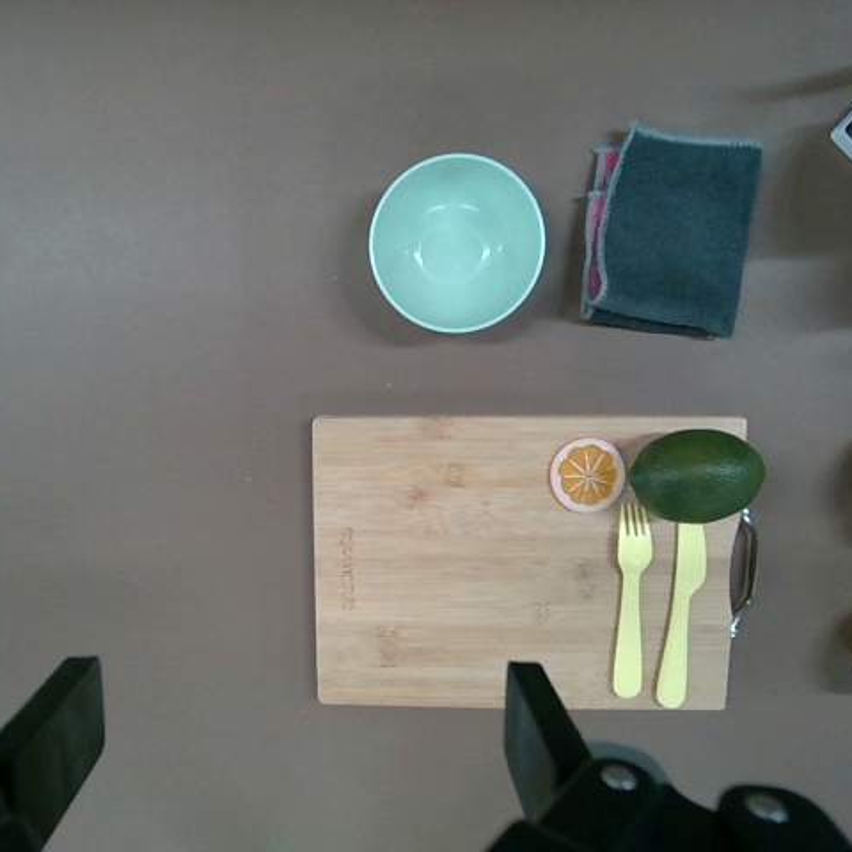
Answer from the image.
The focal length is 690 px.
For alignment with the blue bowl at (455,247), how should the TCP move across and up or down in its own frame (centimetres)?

right by 8.8, up by 15.3

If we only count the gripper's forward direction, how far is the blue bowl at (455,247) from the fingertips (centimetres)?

36.7

